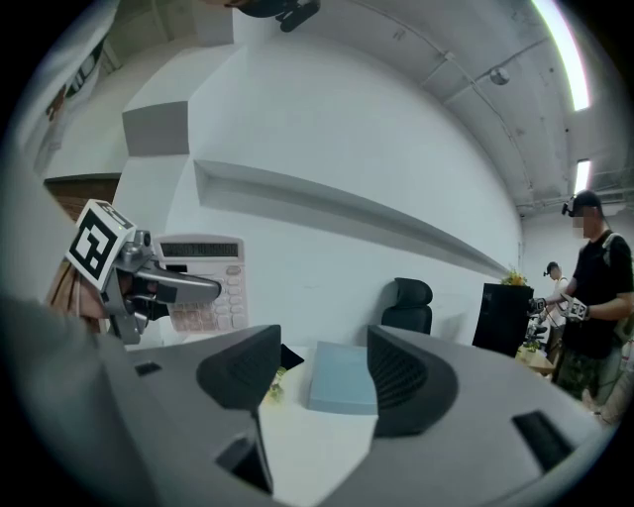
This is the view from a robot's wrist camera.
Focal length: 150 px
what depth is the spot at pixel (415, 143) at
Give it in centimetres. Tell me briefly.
Along the camera's viewing axis, the spot at pixel (415, 143) is 79.0 centimeters out.
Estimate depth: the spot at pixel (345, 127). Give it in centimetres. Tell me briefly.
Along the camera's viewing axis, the spot at pixel (345, 127) is 63.3 centimeters out.
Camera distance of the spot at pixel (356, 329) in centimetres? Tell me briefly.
The z-distance from the camera to the spot at pixel (356, 329) is 81.2 centimeters.
